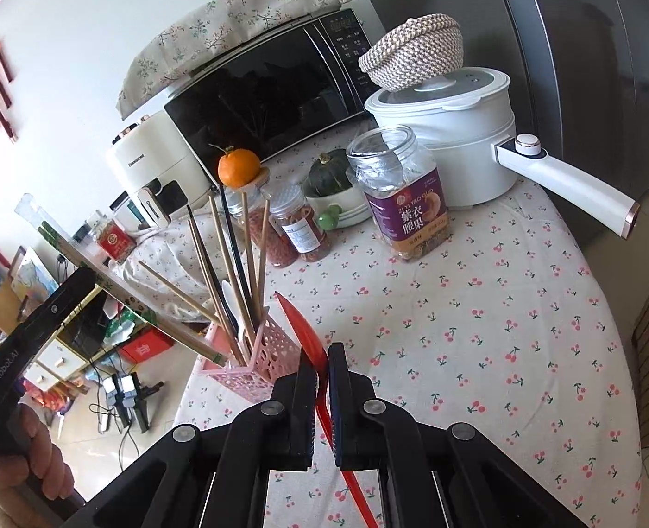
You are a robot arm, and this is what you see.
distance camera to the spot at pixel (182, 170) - 0.631m
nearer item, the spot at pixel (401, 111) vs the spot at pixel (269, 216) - the spot at pixel (401, 111)
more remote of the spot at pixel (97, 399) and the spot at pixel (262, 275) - the spot at pixel (97, 399)
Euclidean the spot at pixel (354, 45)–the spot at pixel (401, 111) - 0.302m
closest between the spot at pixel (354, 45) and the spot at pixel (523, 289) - the spot at pixel (523, 289)
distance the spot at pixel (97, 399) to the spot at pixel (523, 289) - 1.683m
